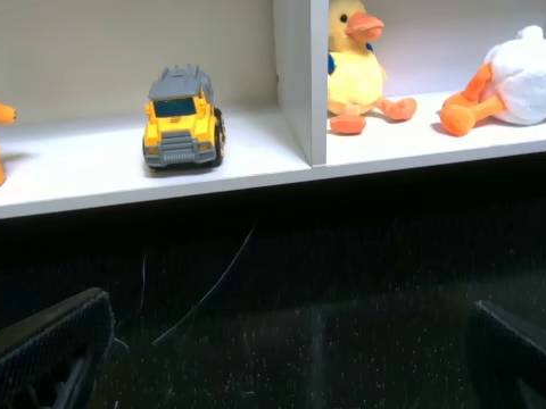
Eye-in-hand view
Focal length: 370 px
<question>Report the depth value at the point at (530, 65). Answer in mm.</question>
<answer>I'd estimate 314 millimeters.</answer>
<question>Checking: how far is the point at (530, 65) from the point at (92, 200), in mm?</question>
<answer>They're about 382 millimeters apart.</answer>
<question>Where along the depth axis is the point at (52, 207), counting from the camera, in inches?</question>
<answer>Approximately 11.4 inches.</answer>
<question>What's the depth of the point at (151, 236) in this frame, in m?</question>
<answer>I'd say 0.392 meters.</answer>
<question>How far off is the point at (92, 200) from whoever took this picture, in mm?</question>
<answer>Estimated at 293 millimeters.</answer>
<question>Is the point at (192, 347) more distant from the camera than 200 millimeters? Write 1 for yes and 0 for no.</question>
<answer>1</answer>
